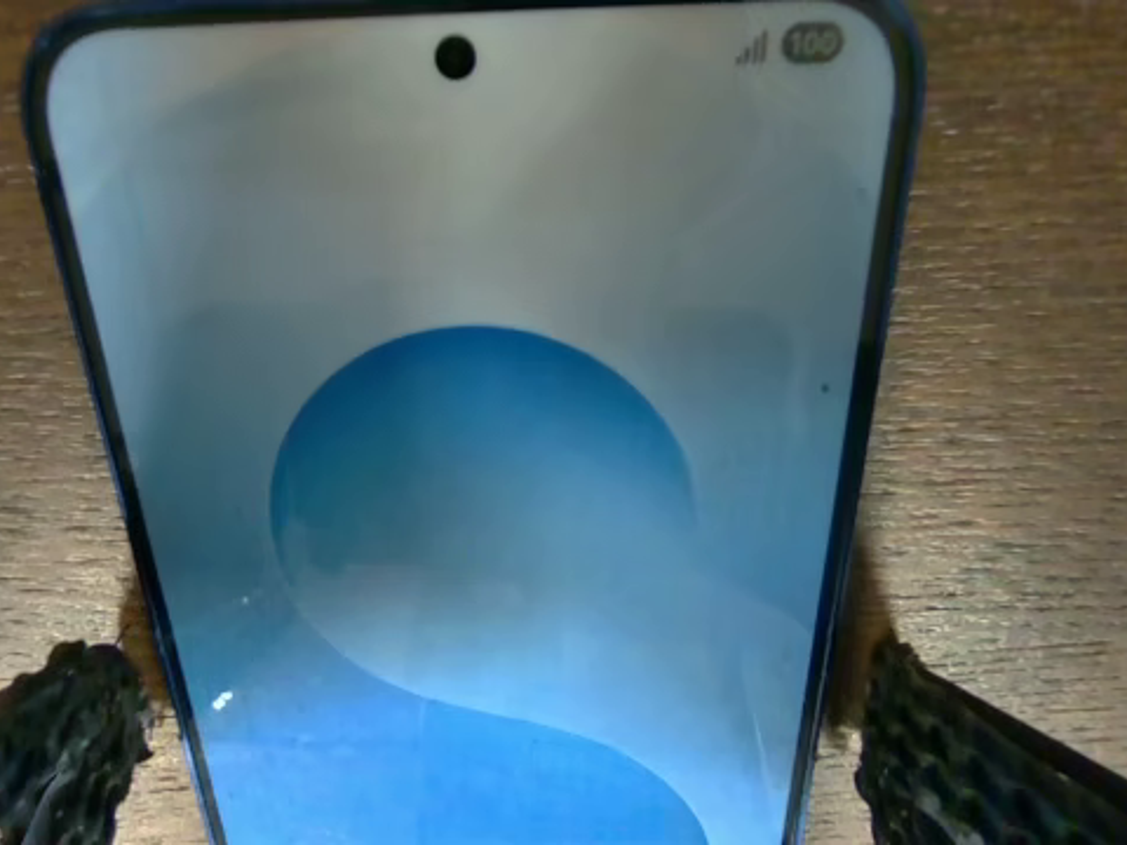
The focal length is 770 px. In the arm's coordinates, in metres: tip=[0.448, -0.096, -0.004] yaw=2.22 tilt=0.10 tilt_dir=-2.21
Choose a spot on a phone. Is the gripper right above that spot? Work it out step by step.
Phone: at (475, 242)
Where the gripper would land: (507, 694)
Gap right in the picture: about -0.003 m
Gap up in the picture: about 0.055 m
Picture right, in the arm's axes = (cos(yaw), sin(yaw)) = (cos(2.22), sin(2.22)) = (-0.605, 0.797)
Picture up, in the arm's axes = (-sin(yaw), cos(yaw)) = (-0.797, -0.605)
Move = gap right * picture right + gap up * picture up = -0.003 * (-0.605, 0.797) + 0.055 * (-0.797, -0.605) = (-0.042, -0.036) m
New position = tip + move = (0.448, -0.096) + (-0.042, -0.036) = (0.406, -0.132) m
Distance to move = sqrt((-0.042)^2 + (-0.036)^2) = 0.055 m
Lined up (within 0.02 m)? 0.055 >= 0.02, so no
